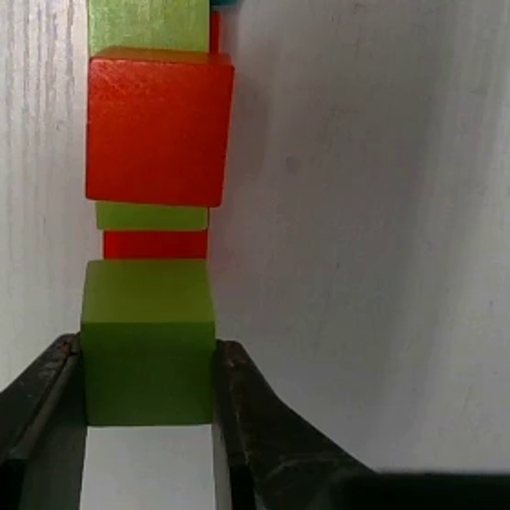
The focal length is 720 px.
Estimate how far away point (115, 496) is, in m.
0.23
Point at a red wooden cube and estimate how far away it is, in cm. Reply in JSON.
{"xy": [161, 104], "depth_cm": 12.2}
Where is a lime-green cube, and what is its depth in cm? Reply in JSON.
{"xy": [148, 314], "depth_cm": 13.5}
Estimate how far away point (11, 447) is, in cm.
8.9
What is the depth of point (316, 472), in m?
0.08
